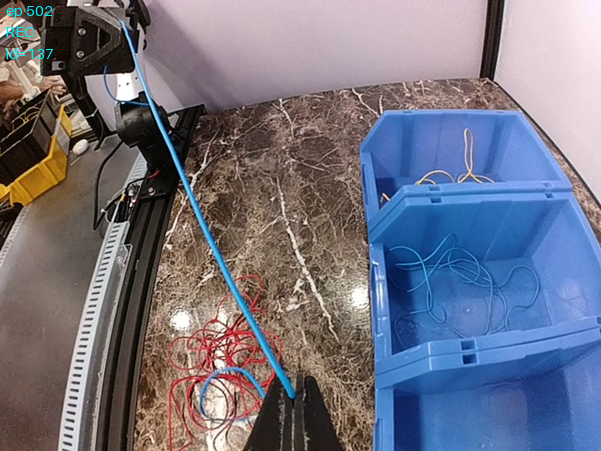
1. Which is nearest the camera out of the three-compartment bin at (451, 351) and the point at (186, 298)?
The three-compartment bin at (451, 351)
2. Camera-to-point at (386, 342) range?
267 millimeters
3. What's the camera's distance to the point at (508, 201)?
271 millimeters
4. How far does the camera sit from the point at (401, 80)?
698 millimeters
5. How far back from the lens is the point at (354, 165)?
499 millimeters
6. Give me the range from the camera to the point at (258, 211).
471 millimeters
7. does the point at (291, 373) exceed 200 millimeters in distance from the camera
Yes
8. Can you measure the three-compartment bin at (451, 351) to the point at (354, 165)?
353 millimeters
